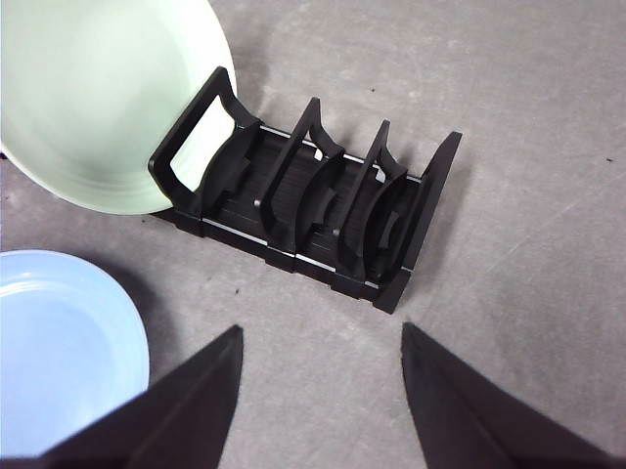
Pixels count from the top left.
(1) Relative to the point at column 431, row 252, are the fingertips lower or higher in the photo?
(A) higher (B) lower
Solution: B
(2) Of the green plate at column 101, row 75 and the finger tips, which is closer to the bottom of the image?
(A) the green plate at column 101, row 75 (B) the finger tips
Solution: B
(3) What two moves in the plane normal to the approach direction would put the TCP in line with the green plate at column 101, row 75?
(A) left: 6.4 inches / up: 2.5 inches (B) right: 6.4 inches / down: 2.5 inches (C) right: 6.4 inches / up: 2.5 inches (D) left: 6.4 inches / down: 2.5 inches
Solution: A
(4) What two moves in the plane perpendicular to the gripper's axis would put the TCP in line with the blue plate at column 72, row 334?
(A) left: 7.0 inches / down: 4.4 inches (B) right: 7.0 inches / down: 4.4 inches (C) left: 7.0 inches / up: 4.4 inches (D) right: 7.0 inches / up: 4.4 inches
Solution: A
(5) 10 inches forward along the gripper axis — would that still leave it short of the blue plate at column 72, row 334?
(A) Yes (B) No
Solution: B
